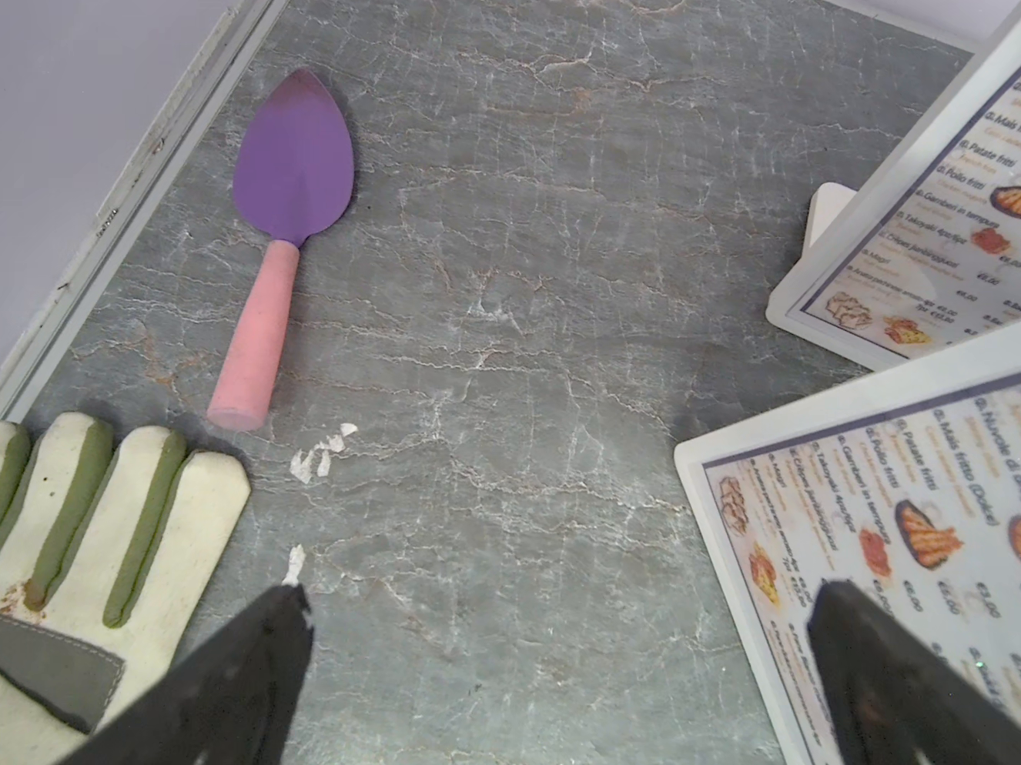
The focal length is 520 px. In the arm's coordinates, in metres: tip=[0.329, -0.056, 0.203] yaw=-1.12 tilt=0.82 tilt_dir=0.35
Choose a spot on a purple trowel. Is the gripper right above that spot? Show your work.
Purple trowel: pixel (292, 173)
Going straight down, the gripper lands at: (510, 554)
Gap right in the image ≈ -0.140 m
Gap up in the image ≈ 0.206 m
Image right, in the arm's axes = (cos(yaw), sin(yaw)) = (cos(-1.12), sin(-1.12)) = (0.436, -0.900)
Image up, in the arm's axes = (-sin(yaw), cos(yaw)) = (0.900, 0.436)
Move = gap right × image right + gap up × image up = -0.140 × (0.436, -0.900) + 0.206 × (0.900, 0.436) = (0.124, 0.216) m
Target = tip + move = (0.329, -0.056) + (0.124, 0.216) = (0.453, 0.160) m
Length of the move = √(0.124² + 0.216²) = 0.249 m
Lined up (within 0.02 m)? 0.249 ≥ 0.02, so no
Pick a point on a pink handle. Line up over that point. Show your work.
Pink handle: pixel (251, 362)
Going straight down, the gripper lands at: (510, 554)
Gap right in the image ≈ -0.135 m
Gap up in the image ≈ 0.086 m
Image right, in the arm's axes = (cos(yaw), sin(yaw)) = (cos(-1.12), sin(-1.12)) = (0.436, -0.900)
Image up, in the arm's axes = (-sin(yaw), cos(yaw)) = (0.900, 0.436)
Move = gap right × image right + gap up × image up = -0.135 × (0.436, -0.900) + 0.086 × (0.900, 0.436) = (0.019, 0.159) m
Target = tip + move = (0.329, -0.056) + (0.019, 0.159) = (0.348, 0.103) m
Length of the move = √(0.019² + 0.159²) = 0.160 m
Lined up before moving (within 0.02 m)? 0.160 ≥ 0.02, so no
